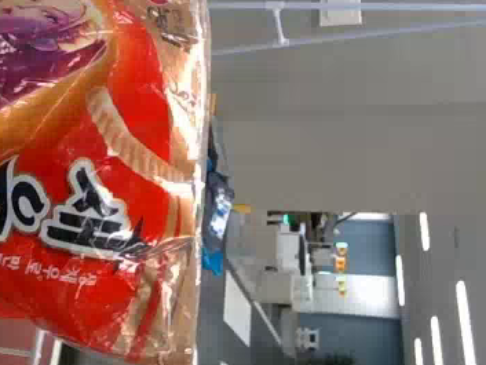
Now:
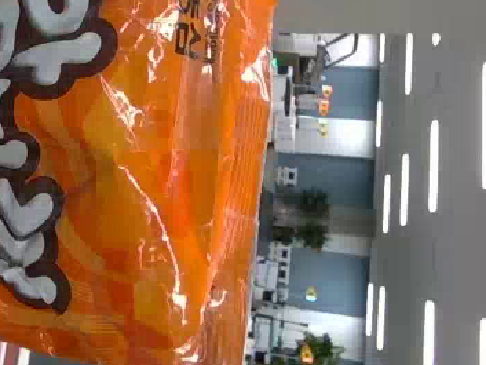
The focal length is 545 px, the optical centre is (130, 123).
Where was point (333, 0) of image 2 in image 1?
[340, 183]
